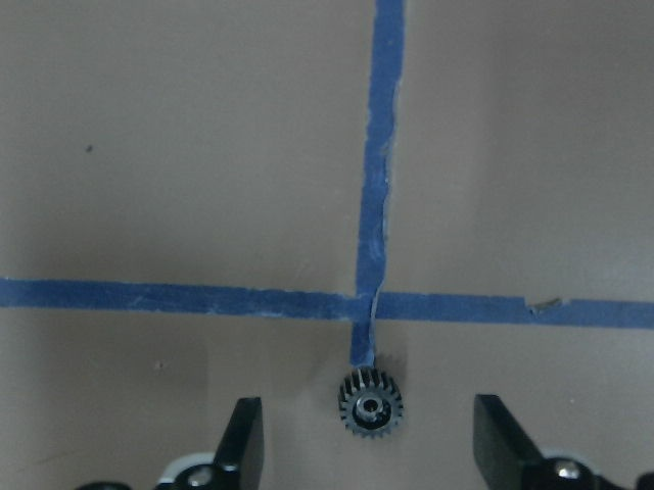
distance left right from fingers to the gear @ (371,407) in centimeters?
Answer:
Right 0.2 cm.
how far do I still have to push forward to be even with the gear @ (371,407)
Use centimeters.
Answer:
0.6 cm.
